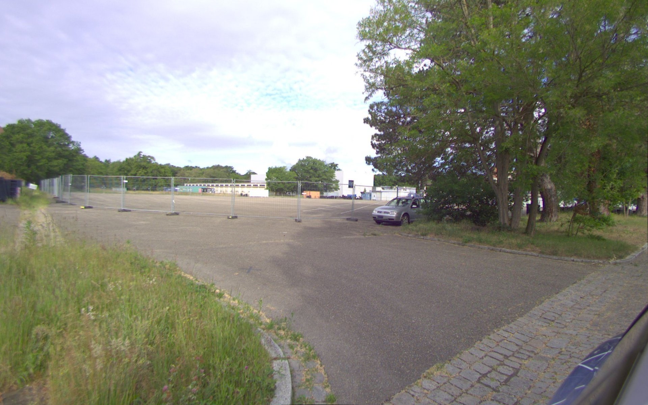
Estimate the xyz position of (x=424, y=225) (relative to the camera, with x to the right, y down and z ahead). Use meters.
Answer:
(4.26, 1.07, 13.59)

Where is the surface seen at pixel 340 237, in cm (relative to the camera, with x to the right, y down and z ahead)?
(71, 131, 1165)

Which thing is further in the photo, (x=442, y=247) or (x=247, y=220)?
(x=247, y=220)

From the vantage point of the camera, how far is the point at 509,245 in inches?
404

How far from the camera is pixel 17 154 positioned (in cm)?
5675

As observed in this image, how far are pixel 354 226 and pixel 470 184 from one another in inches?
210

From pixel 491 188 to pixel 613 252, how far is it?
4.28 m

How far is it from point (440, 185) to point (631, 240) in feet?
23.5

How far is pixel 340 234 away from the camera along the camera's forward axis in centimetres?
1258

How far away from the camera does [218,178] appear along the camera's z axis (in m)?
17.5

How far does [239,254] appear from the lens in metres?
7.82

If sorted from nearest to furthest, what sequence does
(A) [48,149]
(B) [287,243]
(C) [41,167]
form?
(B) [287,243] → (C) [41,167] → (A) [48,149]

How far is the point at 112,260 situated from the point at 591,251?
11617 mm

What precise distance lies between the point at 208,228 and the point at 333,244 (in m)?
5.40

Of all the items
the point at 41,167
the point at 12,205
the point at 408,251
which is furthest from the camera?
the point at 41,167

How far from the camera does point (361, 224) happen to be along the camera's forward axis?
16.5 m

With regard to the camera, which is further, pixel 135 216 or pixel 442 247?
pixel 135 216

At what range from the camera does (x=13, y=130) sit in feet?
191

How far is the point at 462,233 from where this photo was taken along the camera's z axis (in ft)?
38.3

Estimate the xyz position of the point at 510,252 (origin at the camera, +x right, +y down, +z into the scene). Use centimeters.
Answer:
(552, 151, 970)

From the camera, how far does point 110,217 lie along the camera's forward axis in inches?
614

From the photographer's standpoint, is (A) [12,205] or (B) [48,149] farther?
(B) [48,149]

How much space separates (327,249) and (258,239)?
2612 millimetres
